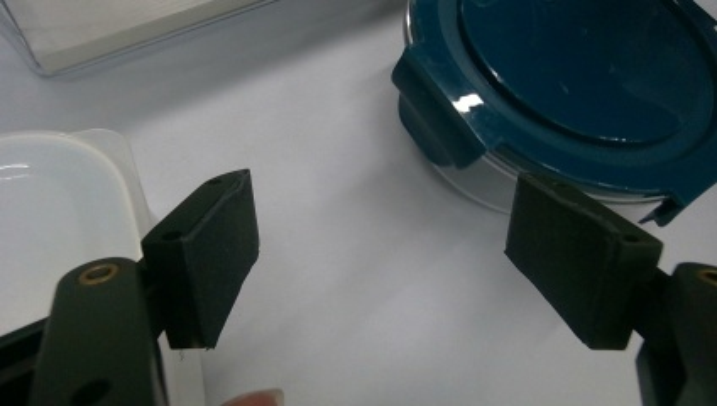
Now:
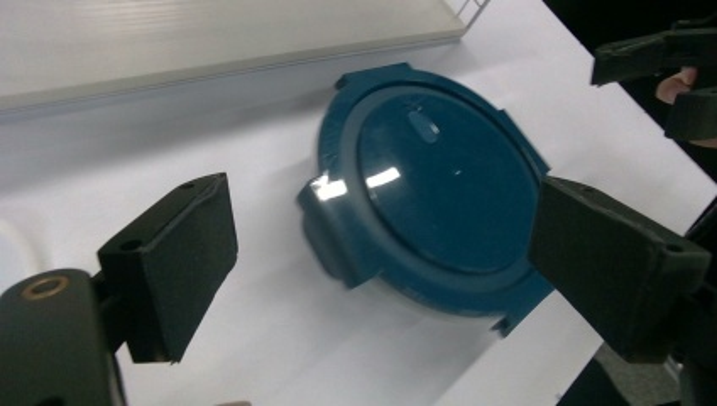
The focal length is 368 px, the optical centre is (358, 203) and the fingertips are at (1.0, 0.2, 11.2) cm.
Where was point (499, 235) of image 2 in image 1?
[651, 99]
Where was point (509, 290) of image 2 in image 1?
[674, 163]
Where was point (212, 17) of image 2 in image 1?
out of view
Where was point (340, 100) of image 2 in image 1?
out of view
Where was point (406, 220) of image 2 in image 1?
[528, 86]
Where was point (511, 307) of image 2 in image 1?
[678, 184]
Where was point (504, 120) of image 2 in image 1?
out of view
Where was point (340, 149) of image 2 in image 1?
[441, 23]
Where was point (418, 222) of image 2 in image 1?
[543, 85]
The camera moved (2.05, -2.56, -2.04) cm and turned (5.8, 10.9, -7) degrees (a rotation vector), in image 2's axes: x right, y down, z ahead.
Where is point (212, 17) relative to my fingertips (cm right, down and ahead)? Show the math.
In image 1: out of view, so can't triangulate
Estimated depth ≈ 25.5 cm
Right of the camera = (x - centre x) × depth / focal length = (212 - 358) × 25.5 / 368 = -10.1 cm
Down from the camera = (y - centre y) × depth / focal length = (17 - 203) × 25.5 / 368 = -12.9 cm
Offset = (right, down, depth) - fingertips = (-10.1, -12.9, 25.5) - (1.0, 0.2, 11.2) = (-11.1, -13.1, 14.3) cm
Would the fingertips close on that exact spot? no
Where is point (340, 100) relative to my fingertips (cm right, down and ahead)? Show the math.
In image 1: out of view, so can't triangulate
Estimated depth ≈ 18.8 cm
Right of the camera = (x - centre x) × depth / focal length = (340 - 358) × 18.8 / 368 = -0.9 cm
Down from the camera = (y - centre y) × depth / focal length = (100 - 203) × 18.8 / 368 = -5.3 cm
Offset = (right, down, depth) - fingertips = (-0.9, -5.3, 18.8) - (1.0, 0.2, 11.2) = (-1.9, -5.5, 7.6) cm
Would the fingertips close on that exact spot? no
